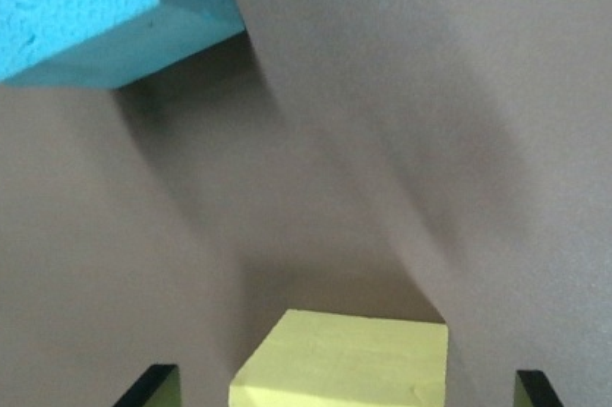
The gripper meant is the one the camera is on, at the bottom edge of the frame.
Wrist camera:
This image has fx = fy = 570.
[request] How far am I from the yellow block located at [338, 398], measured at the fingertips (centimeters)?
[reply] approx 0.4 cm
